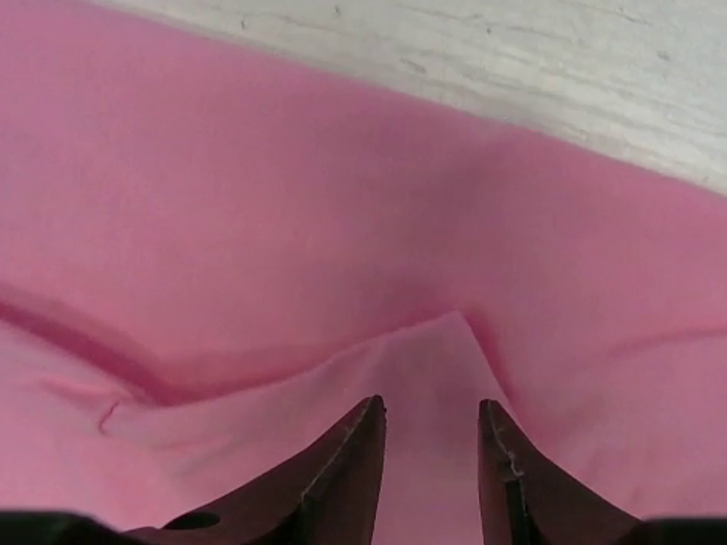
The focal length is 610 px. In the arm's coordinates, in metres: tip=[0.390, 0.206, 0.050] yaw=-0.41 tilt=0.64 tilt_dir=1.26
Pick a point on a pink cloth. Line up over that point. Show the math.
Pink cloth: at (227, 242)
Going straight down, the gripper lands at: (440, 383)
Offset right in the image ≈ -0.062 m
Offset up in the image ≈ 0.039 m
Image right, in the arm's axes = (cos(yaw), sin(yaw)) = (cos(-0.41), sin(-0.41)) = (0.917, -0.399)
Image up, in the arm's axes = (-sin(yaw), cos(yaw)) = (0.399, 0.917)
Move = offset right * image right + offset up * image up = -0.062 * (0.917, -0.399) + 0.039 * (0.399, 0.917) = (-0.041, 0.061) m
New position = tip + move = (0.390, 0.206) + (-0.041, 0.061) = (0.349, 0.267) m
Length of the move = sqrt((-0.041)^2 + 0.061^2) = 0.073 m
Already lined up (within 0.02 m)? 0.073 >= 0.02, so no
